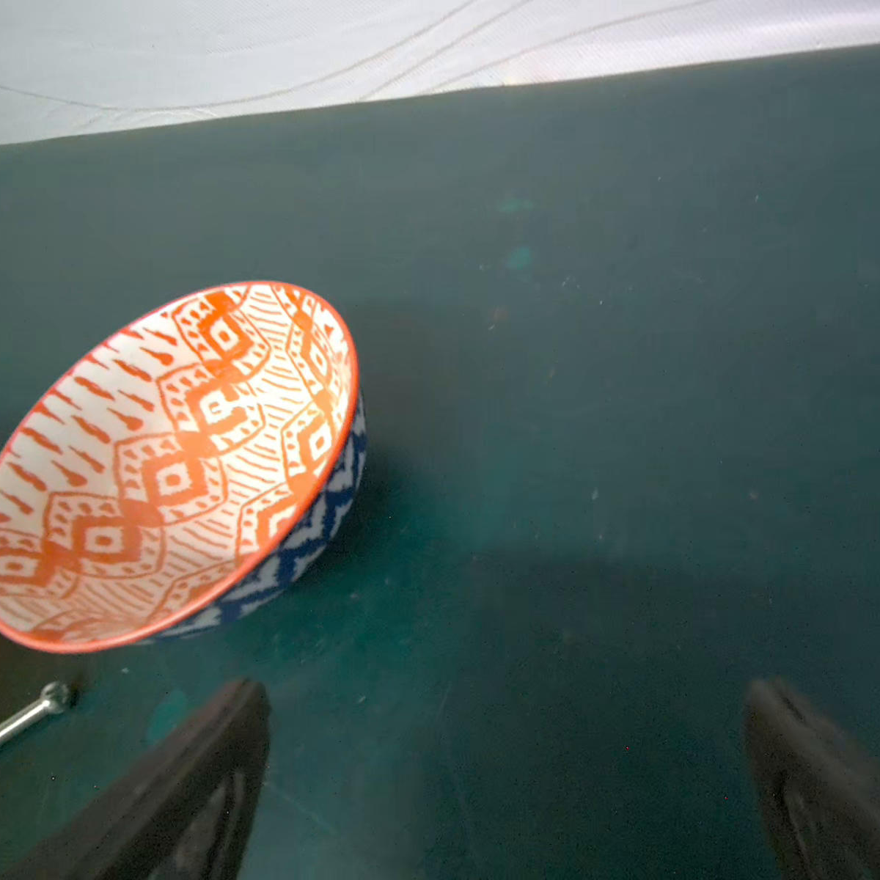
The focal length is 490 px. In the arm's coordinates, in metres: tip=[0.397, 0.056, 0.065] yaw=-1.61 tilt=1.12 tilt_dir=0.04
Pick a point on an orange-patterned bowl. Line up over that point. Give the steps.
Orange-patterned bowl: pixel (171, 487)
Where the gripper would land: (526, 750)
Offset right in the picture ~ -0.125 m
Offset up in the picture ~ 0.075 m
Picture right, in the arm's axes = (cos(yaw), sin(yaw)) = (cos(-1.61), sin(-1.61)) = (-0.039, -0.999)
Picture up, in the arm's axes = (-sin(yaw), cos(yaw)) = (0.999, -0.039)
Move = offset right * picture right + offset up * picture up = -0.125 * (-0.039, -0.999) + 0.075 * (0.999, -0.039) = (0.080, 0.122) m
Goal = tip + move = (0.397, 0.056) + (0.080, 0.122) = (0.477, 0.178) m
Length of the move = sqrt(0.080**2 + 0.122**2) = 0.146 m
Lined up already (within 0.02 m)? 0.146 >= 0.02, so no
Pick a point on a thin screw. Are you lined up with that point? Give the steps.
Thin screw: pixel (53, 701)
Where the gripper would land: (526, 750)
Offset right in the picture ~ -0.155 m
Offset up in the picture ~ 0.013 m
Picture right, in the arm's axes = (cos(yaw), sin(yaw)) = (cos(-1.61), sin(-1.61)) = (-0.039, -0.999)
Picture up, in the arm's axes = (-sin(yaw), cos(yaw)) = (0.999, -0.039)
Move = offset right * picture right + offset up * picture up = -0.155 * (-0.039, -0.999) + 0.013 * (0.999, -0.039) = (0.019, 0.154) m
Goal = tip + move = (0.397, 0.056) + (0.019, 0.154) = (0.416, 0.210) m
Length of the move = sqrt(0.019**2 + 0.154**2) = 0.155 m
Lined up (within 0.02 m)? 0.155 >= 0.02, so no
